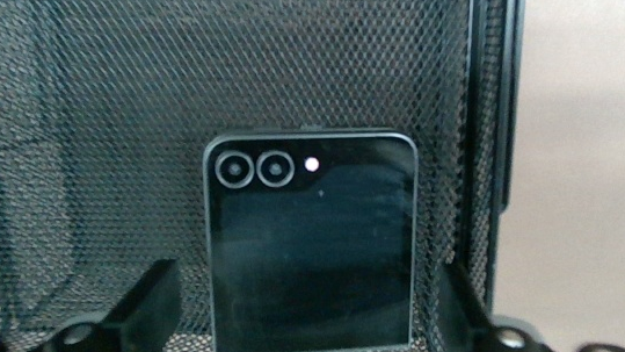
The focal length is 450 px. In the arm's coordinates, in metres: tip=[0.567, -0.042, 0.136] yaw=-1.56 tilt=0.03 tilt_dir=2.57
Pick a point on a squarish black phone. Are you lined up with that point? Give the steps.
Squarish black phone: at (312, 244)
Going straight down, the gripper lands at: (316, 252)
Offset right in the picture ≈ -0.002 m
Offset up in the picture ≈ 0.004 m
Picture right, in the arm's axes = (cos(yaw), sin(yaw)) = (cos(-1.56), sin(-1.56)) = (0.011, -1.000)
Picture up, in the arm's axes = (-sin(yaw), cos(yaw)) = (1.000, 0.011)
Move = offset right × picture right + offset up × picture up = -0.002 × (0.011, -1.000) + 0.004 × (1.000, 0.011) = (0.004, 0.002) m
New position = tip + move = (0.567, -0.042) + (0.004, 0.002) = (0.571, -0.040) m
Length of the move = √(0.004² + 0.002²) = 0.004 m
Lined up (within 0.02 m)? 0.004 < 0.02, so yes
